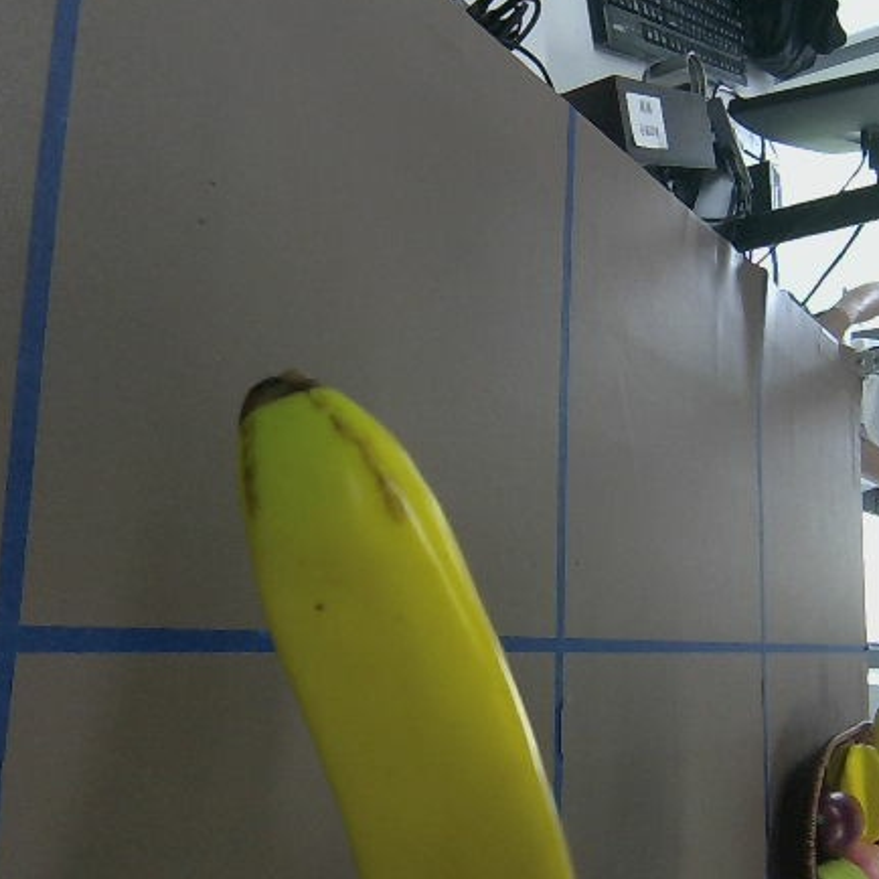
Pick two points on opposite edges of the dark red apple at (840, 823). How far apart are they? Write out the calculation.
Physical size ~ 5.9 cm
Edge pixels: (840, 792), (840, 855)
Size in the image = 855 - 792 = 63 px
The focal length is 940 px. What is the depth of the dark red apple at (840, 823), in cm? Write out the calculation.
Depth = focal length * physical size / size in the image = 940 * 5.9 / 63 = 88.0 cm
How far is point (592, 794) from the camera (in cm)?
65.6
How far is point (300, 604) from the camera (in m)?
0.171
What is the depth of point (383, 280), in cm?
51.9
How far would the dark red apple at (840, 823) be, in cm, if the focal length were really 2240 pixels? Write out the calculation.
Depth = focal length * physical size / size in the image = 2240 * 5.9 / 63 = 209.8 cm
